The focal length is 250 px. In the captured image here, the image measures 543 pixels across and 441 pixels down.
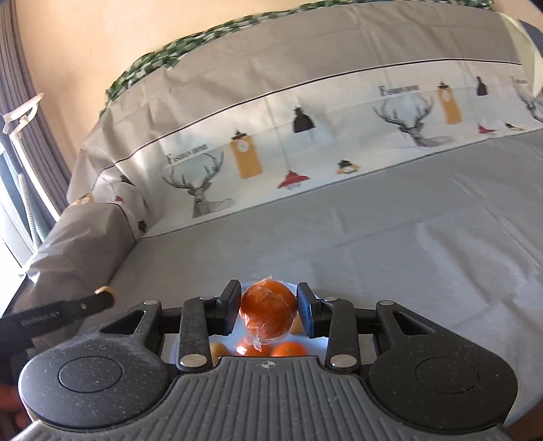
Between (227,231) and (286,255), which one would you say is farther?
(227,231)

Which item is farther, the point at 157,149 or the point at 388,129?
the point at 157,149

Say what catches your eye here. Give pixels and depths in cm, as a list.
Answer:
- sofa [407,244]: 33.1 cm
- wrapped orange [268,310]: 12.5 cm

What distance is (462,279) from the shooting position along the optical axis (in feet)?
0.803

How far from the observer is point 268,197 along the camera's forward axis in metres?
0.597

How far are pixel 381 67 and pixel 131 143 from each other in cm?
73.6

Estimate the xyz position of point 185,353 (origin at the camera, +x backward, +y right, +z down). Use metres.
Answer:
(-0.061, -0.022, 0.034)

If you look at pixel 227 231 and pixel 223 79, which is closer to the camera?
pixel 227 231

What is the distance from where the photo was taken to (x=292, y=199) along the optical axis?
55.3 cm

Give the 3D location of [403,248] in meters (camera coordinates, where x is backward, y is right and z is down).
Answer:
(-0.329, 0.194, 0.030)

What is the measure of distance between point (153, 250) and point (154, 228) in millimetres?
114

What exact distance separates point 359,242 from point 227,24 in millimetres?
731

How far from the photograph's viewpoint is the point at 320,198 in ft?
1.698

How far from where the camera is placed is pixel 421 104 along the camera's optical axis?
0.546 m

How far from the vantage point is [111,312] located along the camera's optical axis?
414 mm

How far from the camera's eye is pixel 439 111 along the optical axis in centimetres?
54.2

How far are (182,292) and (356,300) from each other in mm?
291

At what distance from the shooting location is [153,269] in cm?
50.8
